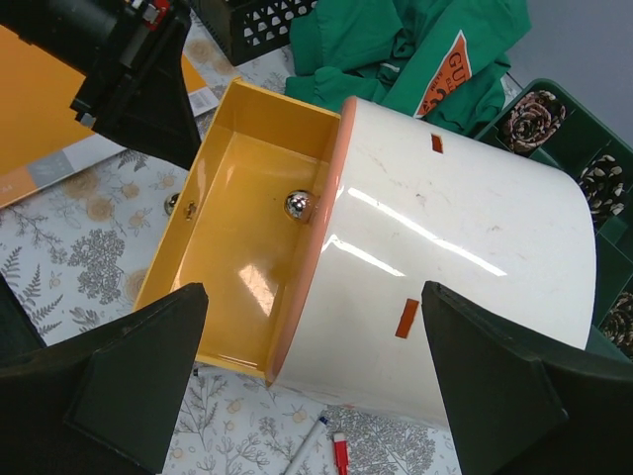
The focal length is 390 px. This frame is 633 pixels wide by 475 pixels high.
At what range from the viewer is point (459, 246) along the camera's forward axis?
0.22 meters

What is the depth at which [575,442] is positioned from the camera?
0.205 feet

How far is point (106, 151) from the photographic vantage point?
447mm

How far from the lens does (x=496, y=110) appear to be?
492 mm

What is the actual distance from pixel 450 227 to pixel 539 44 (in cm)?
49.9

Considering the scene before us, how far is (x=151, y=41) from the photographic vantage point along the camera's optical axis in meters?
0.24

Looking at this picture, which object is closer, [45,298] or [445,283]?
[445,283]

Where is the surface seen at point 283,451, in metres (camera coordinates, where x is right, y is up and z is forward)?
(-0.035, -0.216, 0.397)

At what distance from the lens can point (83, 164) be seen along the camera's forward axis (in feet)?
1.44

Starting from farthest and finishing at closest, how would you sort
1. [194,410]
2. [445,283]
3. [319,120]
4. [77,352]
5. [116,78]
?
[194,410]
[319,120]
[116,78]
[445,283]
[77,352]

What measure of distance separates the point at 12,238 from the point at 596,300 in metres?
0.67

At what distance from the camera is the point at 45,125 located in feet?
1.47

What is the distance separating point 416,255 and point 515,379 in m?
0.14

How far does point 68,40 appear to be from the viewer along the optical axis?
0.23 m

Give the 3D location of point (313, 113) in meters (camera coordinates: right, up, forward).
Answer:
(-0.003, 0.109, 0.328)

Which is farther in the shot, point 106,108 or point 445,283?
point 106,108

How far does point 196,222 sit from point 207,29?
347 mm

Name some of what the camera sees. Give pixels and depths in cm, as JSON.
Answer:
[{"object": "drawer", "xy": [237, 229], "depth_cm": 34.4}, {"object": "white box", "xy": [445, 257], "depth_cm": 21.5}]
